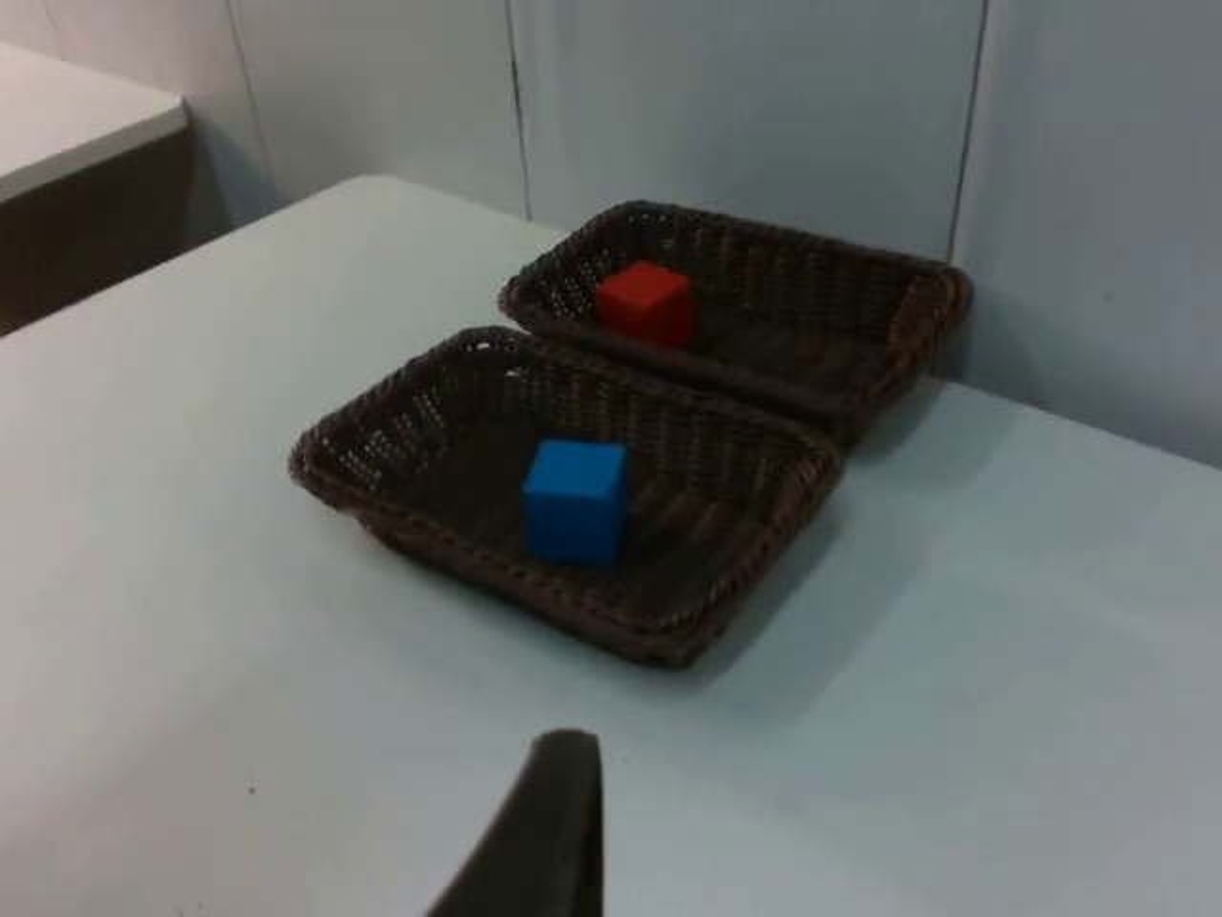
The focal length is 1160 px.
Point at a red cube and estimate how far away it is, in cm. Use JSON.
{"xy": [646, 304], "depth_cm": 79.4}
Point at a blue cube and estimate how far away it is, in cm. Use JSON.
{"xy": [575, 491], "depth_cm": 64.2}
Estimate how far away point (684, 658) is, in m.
0.598
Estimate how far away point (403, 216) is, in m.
1.084
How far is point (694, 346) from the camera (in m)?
0.848
